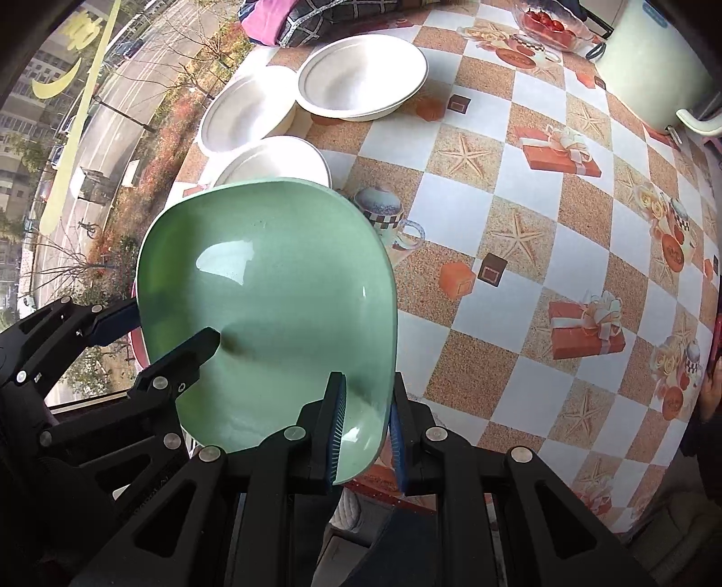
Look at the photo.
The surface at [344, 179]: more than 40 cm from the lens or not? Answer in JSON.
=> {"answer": false}
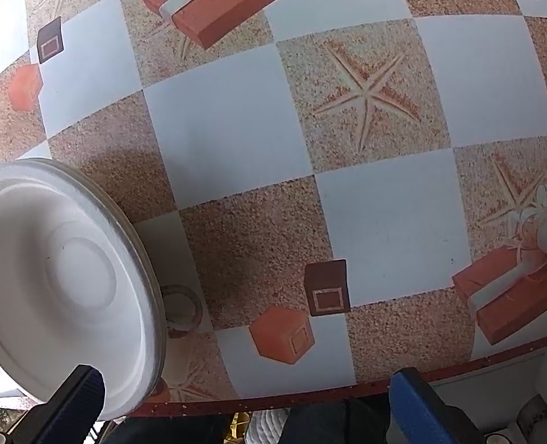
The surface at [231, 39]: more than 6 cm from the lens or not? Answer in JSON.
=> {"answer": true}
